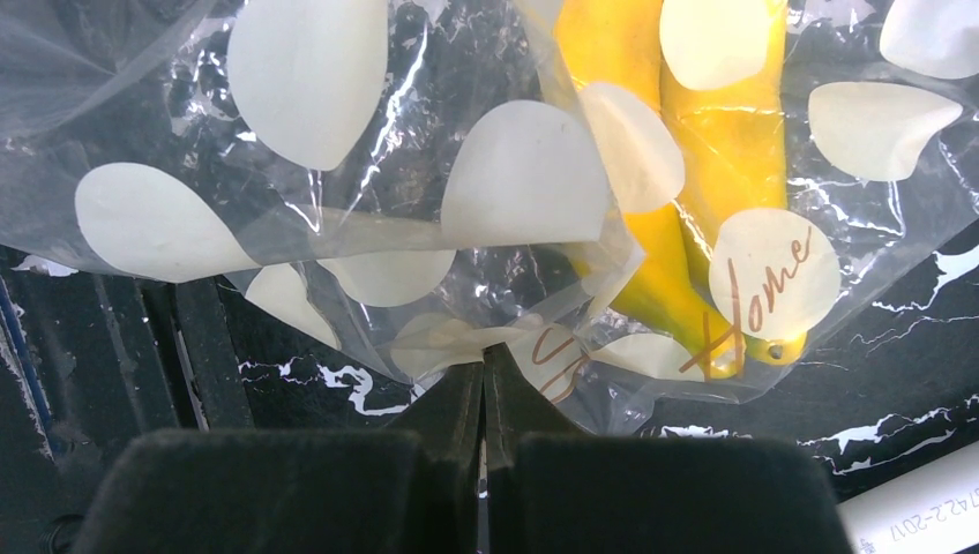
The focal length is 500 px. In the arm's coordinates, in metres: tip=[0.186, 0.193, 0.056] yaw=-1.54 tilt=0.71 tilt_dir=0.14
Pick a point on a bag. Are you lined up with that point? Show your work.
Bag: at (346, 173)
Going straight down, the gripper lands at: (479, 308)
Error right in the image ≈ -0.012 m
Error up in the image ≈ 0.046 m
Image right, in the arm's axes = (cos(yaw), sin(yaw)) = (cos(-1.54), sin(-1.54)) = (0.031, -1.000)
Image up, in the arm's axes = (-sin(yaw), cos(yaw)) = (1.000, 0.031)
Move = error right · image right + error up · image up = -0.012 · (0.031, -1.000) + 0.046 · (1.000, 0.031) = (0.046, 0.013) m
Goal = tip + move = (0.186, 0.193) + (0.046, 0.013) = (0.232, 0.206) m
Distance to move = √(0.046² + 0.013²) = 0.048 m
Lined up (within 0.02 m)? 0.048 ≥ 0.02, so no
